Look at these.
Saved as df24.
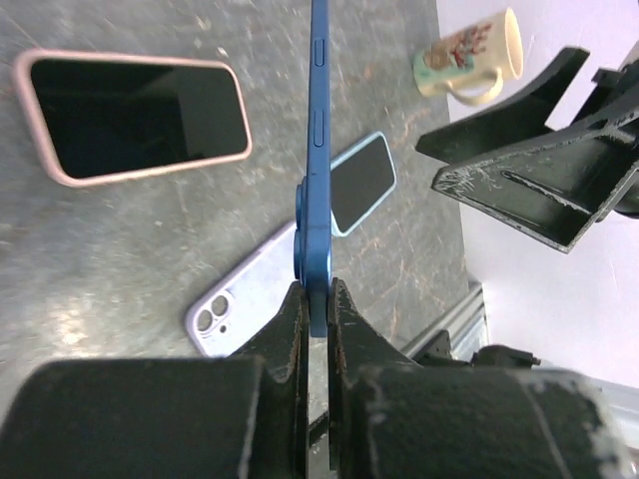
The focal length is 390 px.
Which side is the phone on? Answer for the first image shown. left
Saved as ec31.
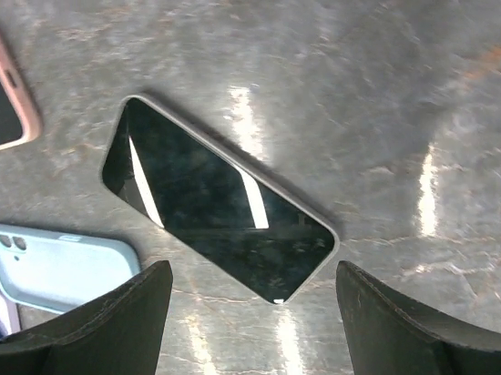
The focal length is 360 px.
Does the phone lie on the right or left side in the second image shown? left
